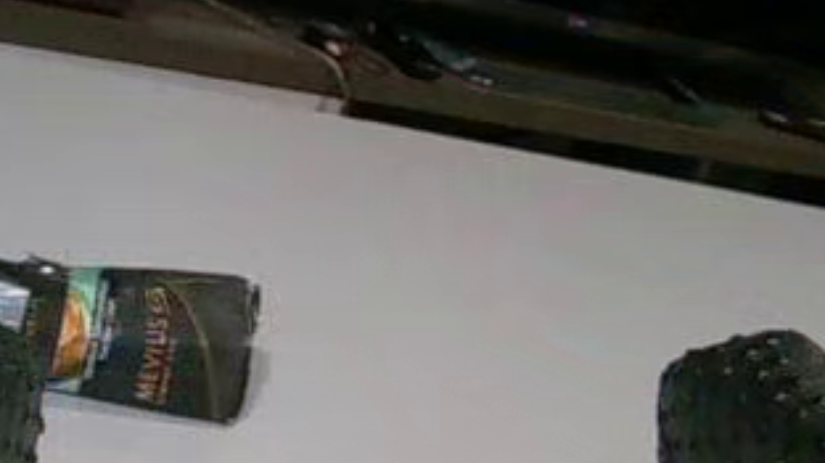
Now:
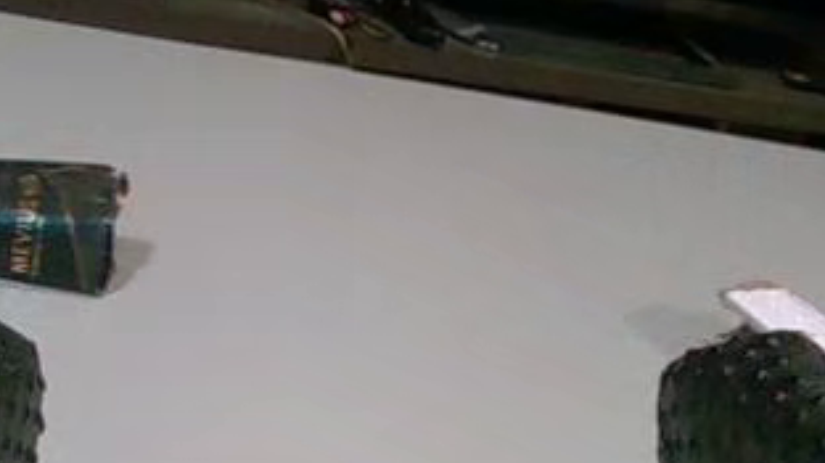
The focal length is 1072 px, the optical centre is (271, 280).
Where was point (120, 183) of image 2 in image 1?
[253, 297]
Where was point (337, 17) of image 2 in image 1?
[333, 48]
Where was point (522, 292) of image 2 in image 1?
[639, 399]
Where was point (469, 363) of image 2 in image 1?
out of view
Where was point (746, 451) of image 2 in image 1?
on the gripper
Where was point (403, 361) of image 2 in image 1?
out of view
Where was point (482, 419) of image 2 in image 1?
out of view
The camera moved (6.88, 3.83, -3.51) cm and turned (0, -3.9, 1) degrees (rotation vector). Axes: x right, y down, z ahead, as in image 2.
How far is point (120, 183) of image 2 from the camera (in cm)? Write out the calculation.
In image 1: (253, 297)
Lens distortion: small
With the camera's turn undone = (253, 297) rotated by (0, 3.9, -1) degrees = (326, 297)
Parallax in x = 326 - 120 = 206 px
Pixels from centre = 326 - 271 = 55 px
Depth = (focal length · move right - pixels from centre · move ahead) / parallax = (1072 · 6.88 - 55 · (-3.51)) / 206 = (7375.36 - (-193.05)) / 206 = 7568.41 / 206 = 36.7 cm
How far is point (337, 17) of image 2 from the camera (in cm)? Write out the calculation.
In image 1: (333, 48)
Lens distortion: small
With the camera's turn undone = (333, 48) rotated by (0, 3.9, -1) degrees = (403, 45)
Parallax in x = 403 - 337 = 66 px
Pixels from centre = 403 - 271 = 132 px
Depth = (focal length · move right - pixels from centre · move ahead) / parallax = (1072 · 6.88 - 132 · (-3.51)) / 66 = (7375.36 - (-463.32)) / 66 = 7838.68 / 66 = 118.8 cm
